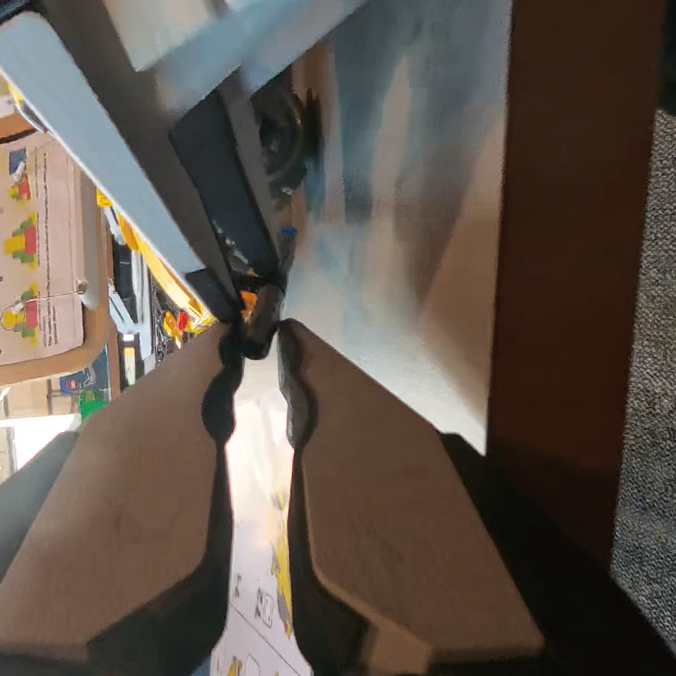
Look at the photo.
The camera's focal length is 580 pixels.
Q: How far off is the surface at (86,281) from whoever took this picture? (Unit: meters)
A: 0.558 m
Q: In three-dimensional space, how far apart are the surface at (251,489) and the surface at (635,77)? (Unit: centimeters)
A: 21.2 cm
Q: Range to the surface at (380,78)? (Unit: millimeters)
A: 143 mm
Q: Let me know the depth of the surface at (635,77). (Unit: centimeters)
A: 11.2 cm
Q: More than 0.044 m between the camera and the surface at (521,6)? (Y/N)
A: Y
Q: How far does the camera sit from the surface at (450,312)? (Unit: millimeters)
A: 119 mm
